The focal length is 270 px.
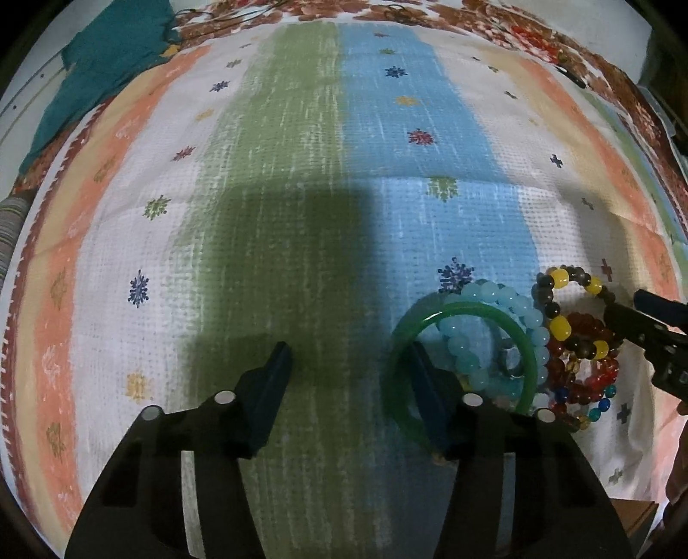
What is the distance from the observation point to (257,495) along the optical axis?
0.090 metres

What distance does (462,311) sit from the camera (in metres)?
0.124

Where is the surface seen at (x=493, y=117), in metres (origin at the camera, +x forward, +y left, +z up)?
(0.185, -0.137, 0.157)

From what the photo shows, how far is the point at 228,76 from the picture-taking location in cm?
20.7

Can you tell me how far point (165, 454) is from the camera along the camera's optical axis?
51 millimetres

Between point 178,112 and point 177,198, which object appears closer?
point 177,198

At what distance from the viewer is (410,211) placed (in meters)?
0.145

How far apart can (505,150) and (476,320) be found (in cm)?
14.8

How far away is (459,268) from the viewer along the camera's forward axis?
13.4 centimetres

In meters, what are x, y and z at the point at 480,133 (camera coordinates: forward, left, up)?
(0.174, -0.110, 0.126)

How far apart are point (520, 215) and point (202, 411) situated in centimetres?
19.8

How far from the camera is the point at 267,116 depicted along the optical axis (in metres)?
0.176

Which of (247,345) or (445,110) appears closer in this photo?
(247,345)

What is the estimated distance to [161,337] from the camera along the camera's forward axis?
11.6 centimetres

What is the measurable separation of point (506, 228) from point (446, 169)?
0.056 metres

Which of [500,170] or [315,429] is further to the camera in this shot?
[500,170]

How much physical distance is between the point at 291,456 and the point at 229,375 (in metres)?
0.048
